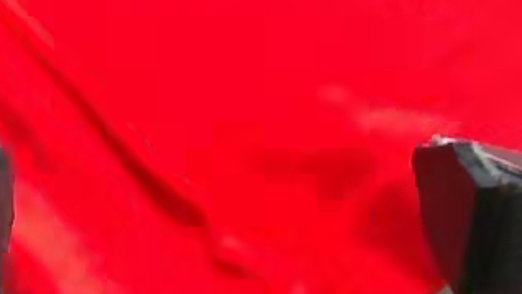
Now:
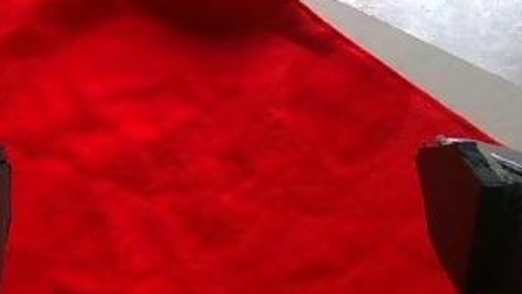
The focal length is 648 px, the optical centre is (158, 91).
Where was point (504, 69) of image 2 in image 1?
out of view
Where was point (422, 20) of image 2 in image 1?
out of view
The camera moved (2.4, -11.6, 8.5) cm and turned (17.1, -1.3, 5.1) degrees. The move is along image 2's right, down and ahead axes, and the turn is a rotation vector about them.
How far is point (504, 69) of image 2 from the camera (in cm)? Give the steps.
In image 1: out of view, so can't triangulate
Depth ≈ 20.2 cm
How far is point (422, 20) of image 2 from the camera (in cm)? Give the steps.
In image 1: out of view, so can't triangulate
Depth ≈ 21.8 cm
